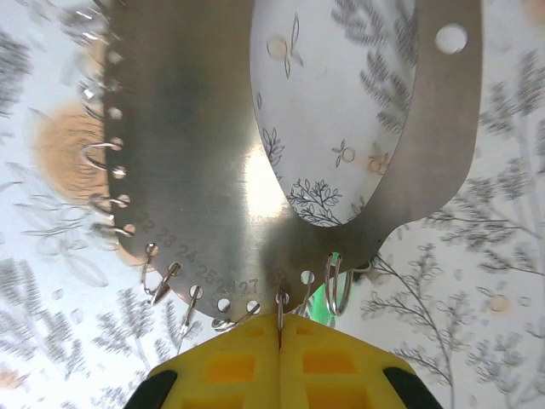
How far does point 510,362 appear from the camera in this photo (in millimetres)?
173

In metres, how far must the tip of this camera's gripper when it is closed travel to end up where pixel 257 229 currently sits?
0.057

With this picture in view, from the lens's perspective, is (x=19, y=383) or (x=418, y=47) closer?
(x=418, y=47)

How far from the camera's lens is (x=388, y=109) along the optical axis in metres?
0.139

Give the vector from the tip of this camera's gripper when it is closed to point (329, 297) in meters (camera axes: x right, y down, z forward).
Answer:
(0.025, 0.008, 0.063)

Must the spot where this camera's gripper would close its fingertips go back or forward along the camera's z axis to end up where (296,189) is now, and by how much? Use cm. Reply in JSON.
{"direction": "forward", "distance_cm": 5.2}

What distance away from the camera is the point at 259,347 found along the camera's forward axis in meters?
0.072

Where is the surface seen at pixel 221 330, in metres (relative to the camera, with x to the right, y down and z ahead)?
(-0.025, 0.060, 0.158)

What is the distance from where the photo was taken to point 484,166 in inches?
5.79

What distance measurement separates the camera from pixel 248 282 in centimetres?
14.9

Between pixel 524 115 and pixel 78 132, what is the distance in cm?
18.9

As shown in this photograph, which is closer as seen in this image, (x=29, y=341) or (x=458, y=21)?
(x=458, y=21)

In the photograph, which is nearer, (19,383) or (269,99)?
(269,99)

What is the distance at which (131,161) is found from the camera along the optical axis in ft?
0.449

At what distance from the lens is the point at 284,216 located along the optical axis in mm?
144

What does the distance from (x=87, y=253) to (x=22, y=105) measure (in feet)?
0.215

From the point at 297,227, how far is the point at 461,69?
0.311 feet

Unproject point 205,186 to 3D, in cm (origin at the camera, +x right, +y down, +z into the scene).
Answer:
(-2.9, -0.8, 13.9)

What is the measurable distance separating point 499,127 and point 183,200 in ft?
0.459

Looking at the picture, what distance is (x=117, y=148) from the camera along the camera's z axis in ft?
0.446

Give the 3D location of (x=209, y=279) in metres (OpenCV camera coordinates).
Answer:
(-0.029, 0.034, 0.149)

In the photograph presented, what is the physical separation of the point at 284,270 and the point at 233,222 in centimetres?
3.1

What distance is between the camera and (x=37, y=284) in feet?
0.487

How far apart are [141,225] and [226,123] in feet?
0.187

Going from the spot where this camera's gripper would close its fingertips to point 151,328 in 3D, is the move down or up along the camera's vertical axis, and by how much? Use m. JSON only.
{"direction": "down", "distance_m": 0.023}
